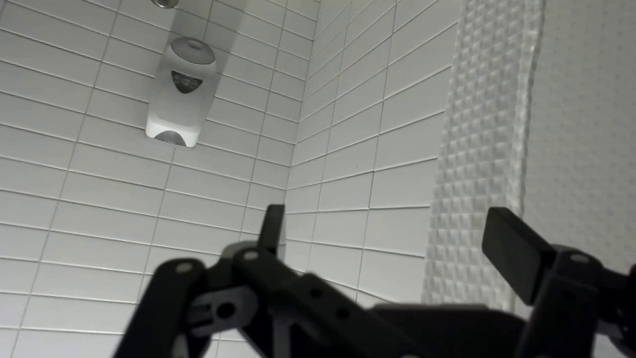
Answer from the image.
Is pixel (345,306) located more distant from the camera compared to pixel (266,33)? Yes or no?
no
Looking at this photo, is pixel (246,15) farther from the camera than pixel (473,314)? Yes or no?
yes
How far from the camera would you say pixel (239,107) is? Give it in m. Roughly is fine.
1.08 m
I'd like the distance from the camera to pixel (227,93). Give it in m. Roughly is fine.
1.07 m
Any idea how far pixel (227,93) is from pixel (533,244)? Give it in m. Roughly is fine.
1.05 m
